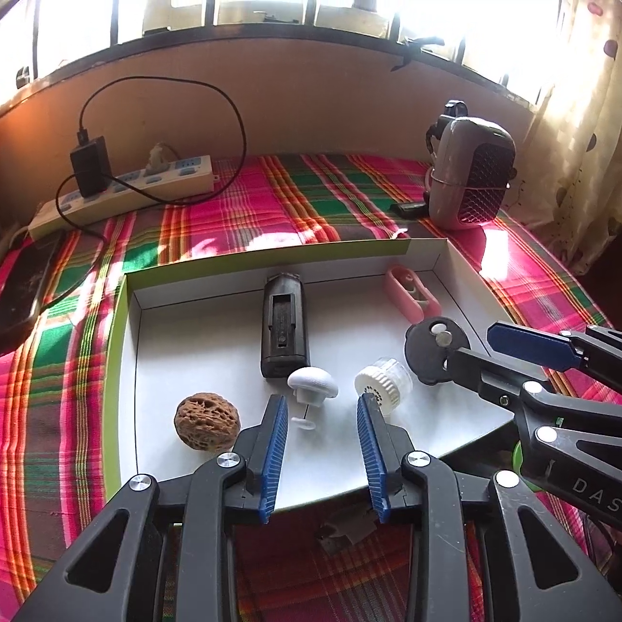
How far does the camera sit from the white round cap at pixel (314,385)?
14.1 centimetres.
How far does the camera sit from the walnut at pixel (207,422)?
11.7 centimetres.
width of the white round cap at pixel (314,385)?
2.0 centimetres.
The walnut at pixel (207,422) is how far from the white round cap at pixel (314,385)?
5.3 centimetres.
